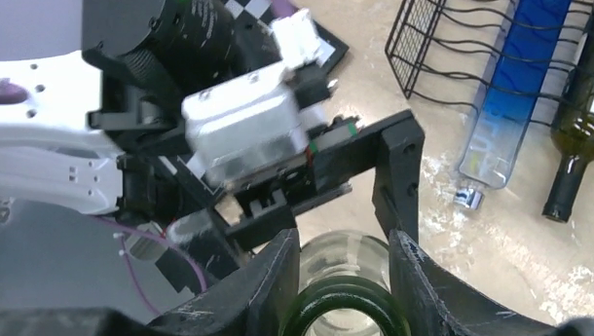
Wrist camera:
Q1. Who's closer to the camera, the spot at pixel (455, 49) or the spot at pixel (288, 90)?
A1. The spot at pixel (288, 90).

Q2. Who's closer to the camera, the spot at pixel (2, 141) or the spot at pixel (446, 54)?
A2. The spot at pixel (2, 141).

Q3. Who's closer to the camera, the spot at pixel (200, 184) or the spot at pixel (227, 239)?
A3. The spot at pixel (227, 239).

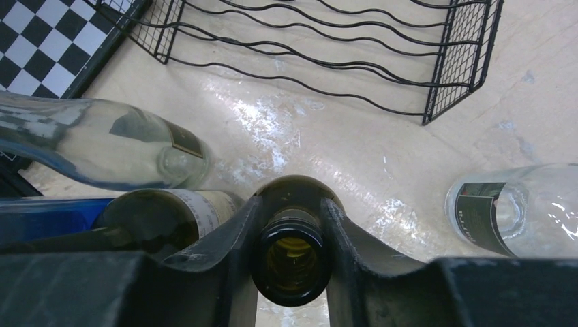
Q4. Who's closer to the camera, the spot at pixel (404, 39) or the spot at pixel (292, 292)?
A4. The spot at pixel (292, 292).

Q5. Who's closer to the camera, the spot at pixel (83, 165) or the spot at pixel (227, 165)?
A5. The spot at pixel (83, 165).

